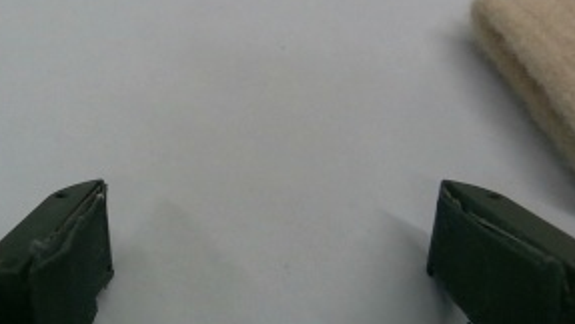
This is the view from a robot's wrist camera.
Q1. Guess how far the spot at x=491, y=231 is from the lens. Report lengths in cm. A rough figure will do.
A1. Around 8cm

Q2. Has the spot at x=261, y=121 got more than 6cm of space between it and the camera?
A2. Yes

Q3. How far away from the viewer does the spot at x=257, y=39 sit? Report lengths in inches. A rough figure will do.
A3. Around 6in

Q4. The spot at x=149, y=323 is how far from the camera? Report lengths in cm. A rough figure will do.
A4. Around 9cm

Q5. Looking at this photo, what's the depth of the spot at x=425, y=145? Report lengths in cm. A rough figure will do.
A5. Around 13cm

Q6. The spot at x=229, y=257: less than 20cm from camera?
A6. Yes

